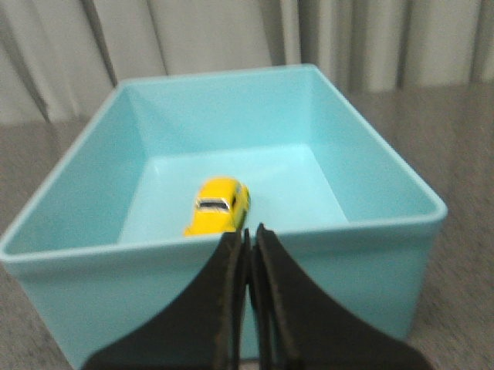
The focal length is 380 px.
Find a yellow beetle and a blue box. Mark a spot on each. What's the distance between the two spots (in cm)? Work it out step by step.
Yellow beetle: pixel (224, 200), depth ≈ 34.2 cm
Blue box: pixel (96, 250), depth ≈ 19.3 cm
Offset across the image ≈ 5.7 cm
Depth offset = 34.2 − 19.3 = 14.9 cm
Distance = √(offset across the image² + depth offset²) = √(5.7² + 14.9²) = 16.0 cm
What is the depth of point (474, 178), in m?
0.42
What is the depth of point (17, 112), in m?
0.67
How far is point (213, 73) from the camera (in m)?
0.67
